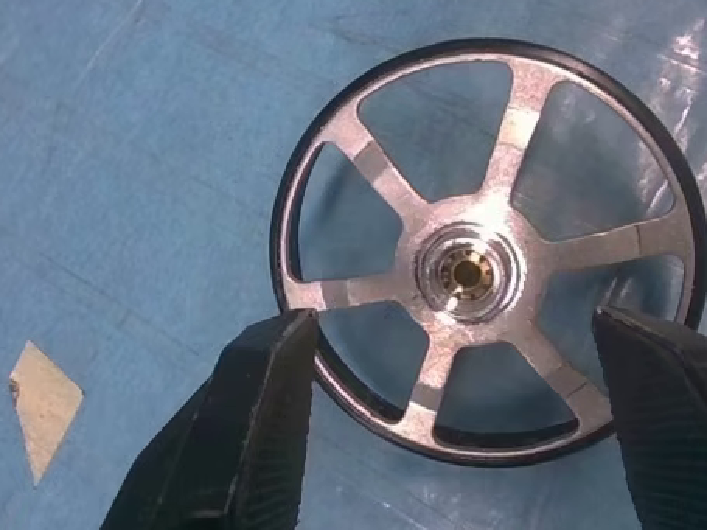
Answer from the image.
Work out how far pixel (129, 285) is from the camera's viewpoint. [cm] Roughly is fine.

17 centimetres

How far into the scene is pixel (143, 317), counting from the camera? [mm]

169 millimetres

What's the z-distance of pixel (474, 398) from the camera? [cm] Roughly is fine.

14 centimetres

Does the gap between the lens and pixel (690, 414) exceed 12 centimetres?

no

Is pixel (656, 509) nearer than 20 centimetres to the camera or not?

yes

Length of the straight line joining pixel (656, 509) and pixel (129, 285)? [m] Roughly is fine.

0.14 metres

